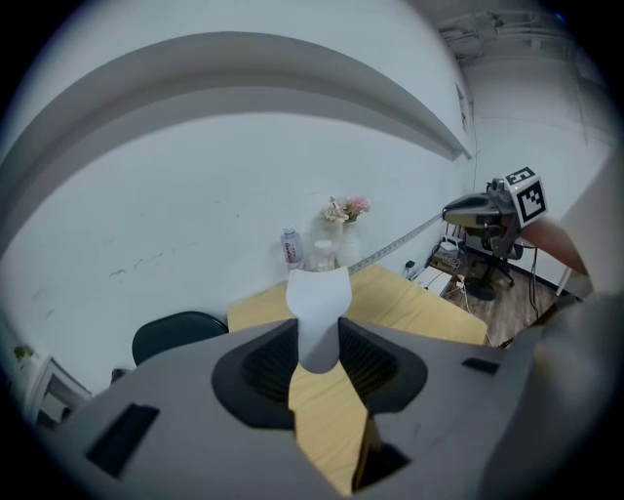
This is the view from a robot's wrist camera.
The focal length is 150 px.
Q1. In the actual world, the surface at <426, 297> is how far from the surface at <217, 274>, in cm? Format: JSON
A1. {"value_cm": 69.1}

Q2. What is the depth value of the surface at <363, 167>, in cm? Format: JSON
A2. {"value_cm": 58.5}

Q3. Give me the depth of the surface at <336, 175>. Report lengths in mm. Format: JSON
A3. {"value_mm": 535}

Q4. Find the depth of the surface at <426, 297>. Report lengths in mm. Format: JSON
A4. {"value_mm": 402}

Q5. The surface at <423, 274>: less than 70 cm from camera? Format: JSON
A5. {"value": false}

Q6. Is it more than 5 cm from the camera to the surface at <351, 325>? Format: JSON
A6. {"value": true}

